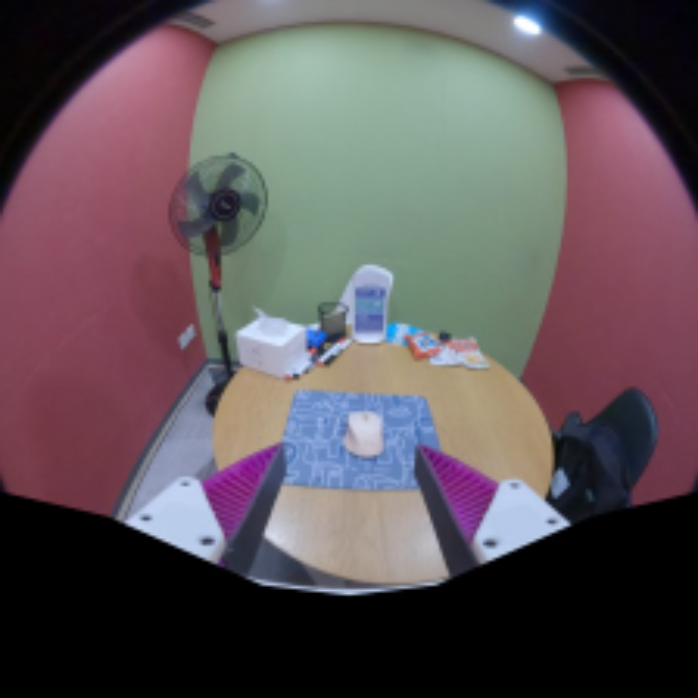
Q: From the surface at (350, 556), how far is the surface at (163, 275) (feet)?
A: 5.1 ft.
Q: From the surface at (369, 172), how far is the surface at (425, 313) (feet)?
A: 2.9 ft.
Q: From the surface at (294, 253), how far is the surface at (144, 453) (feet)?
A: 4.6 ft.
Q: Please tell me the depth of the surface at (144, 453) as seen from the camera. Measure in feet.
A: 3.5 ft.
